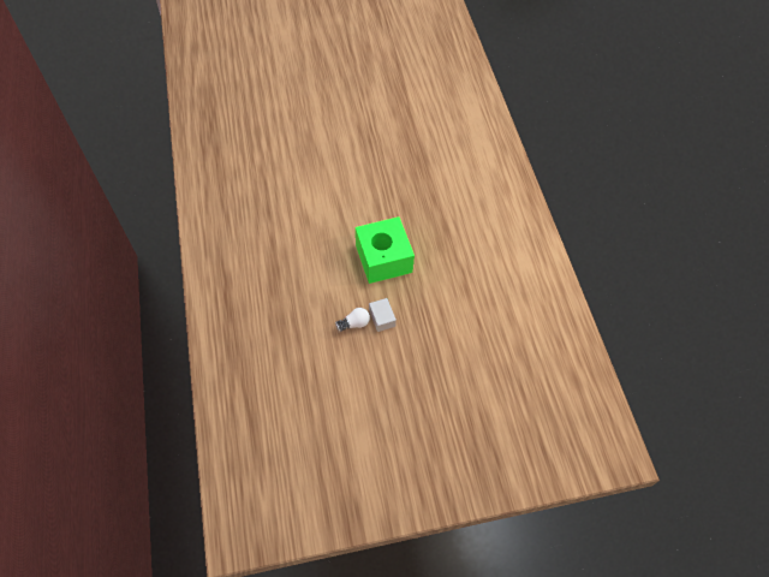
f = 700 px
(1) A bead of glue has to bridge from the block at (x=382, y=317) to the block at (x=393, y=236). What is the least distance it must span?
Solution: Approximately 1.6 inches.
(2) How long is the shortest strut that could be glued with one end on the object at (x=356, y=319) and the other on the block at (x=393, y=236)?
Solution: Approximately 2.0 inches.
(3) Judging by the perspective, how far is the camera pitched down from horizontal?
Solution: Approximately 60 deg.
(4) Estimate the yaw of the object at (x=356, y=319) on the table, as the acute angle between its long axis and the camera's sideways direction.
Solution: Approximately 27 deg.
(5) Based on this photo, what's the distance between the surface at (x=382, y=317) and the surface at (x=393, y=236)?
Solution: Approximately 4.8 inches.
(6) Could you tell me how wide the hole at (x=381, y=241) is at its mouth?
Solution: Approximately 1.2 inches.
